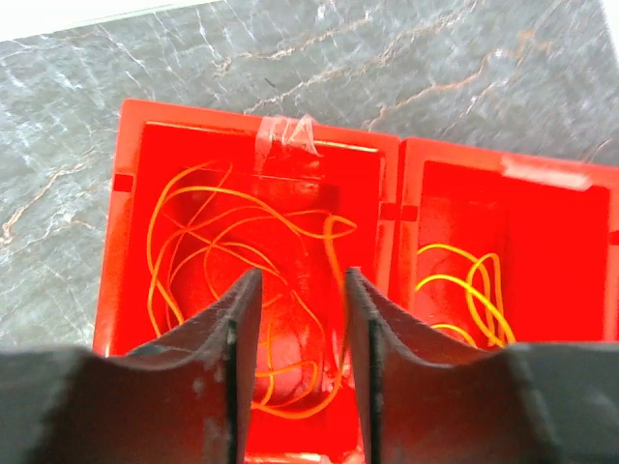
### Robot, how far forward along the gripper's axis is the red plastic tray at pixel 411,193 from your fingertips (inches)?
1.5 in in the pointing direction.

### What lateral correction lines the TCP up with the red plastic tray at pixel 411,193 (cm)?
4.9 cm to the right, approximately.

